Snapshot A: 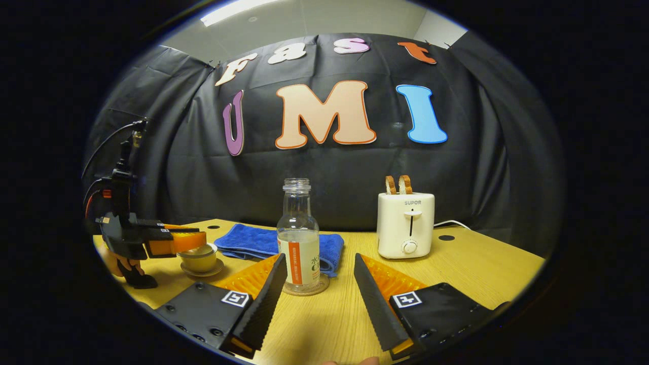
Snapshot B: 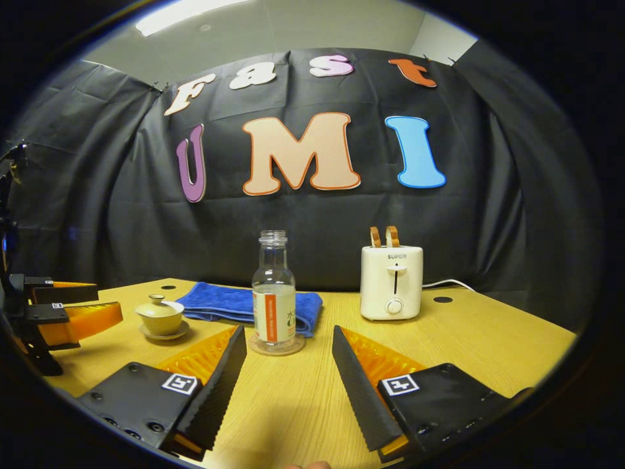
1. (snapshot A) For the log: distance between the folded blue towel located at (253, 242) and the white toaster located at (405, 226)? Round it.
37 centimeters.
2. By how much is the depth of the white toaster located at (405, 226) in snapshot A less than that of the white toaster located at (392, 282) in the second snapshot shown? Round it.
7 centimeters.
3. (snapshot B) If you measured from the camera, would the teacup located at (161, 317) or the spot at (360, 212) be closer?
The teacup located at (161, 317).
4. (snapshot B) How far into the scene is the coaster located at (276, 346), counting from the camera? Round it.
27 centimeters.
